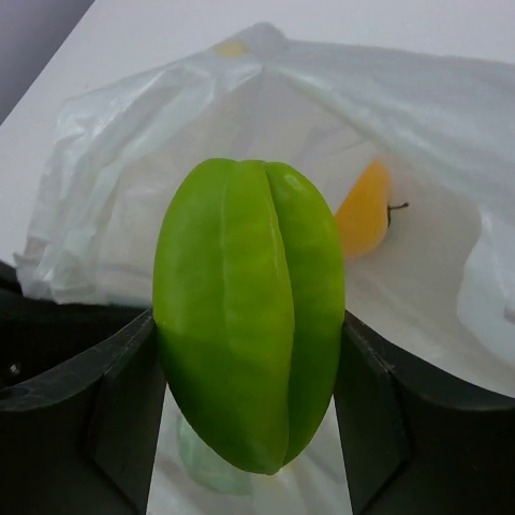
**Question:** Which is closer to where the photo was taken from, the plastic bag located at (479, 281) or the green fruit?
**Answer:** the green fruit

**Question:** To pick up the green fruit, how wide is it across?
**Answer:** 5.3 centimeters

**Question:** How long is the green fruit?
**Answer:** 8.5 centimeters

